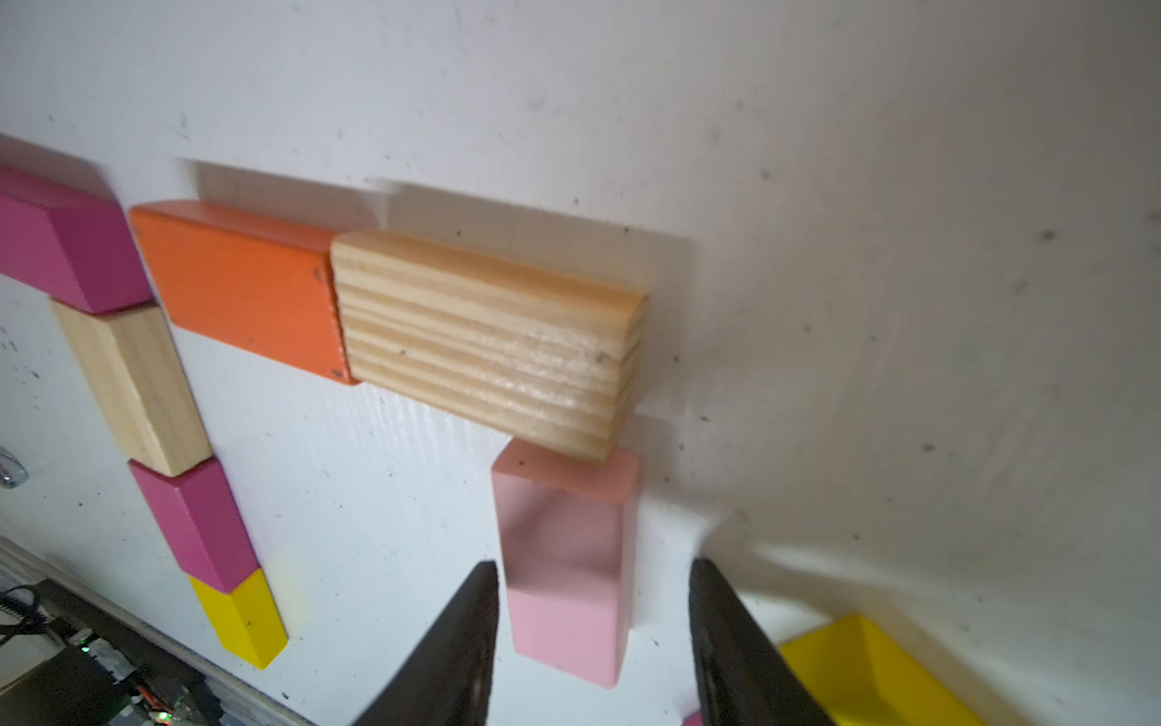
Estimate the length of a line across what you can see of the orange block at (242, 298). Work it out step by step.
Real size ≈ 3.2 cm
Edges: (228, 343), (268, 217)
Size in pixels = √((268 − 228)² + (343 − 217)²) = 132 px
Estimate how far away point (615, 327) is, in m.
0.064
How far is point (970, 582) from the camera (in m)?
0.076
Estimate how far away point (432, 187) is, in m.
0.079
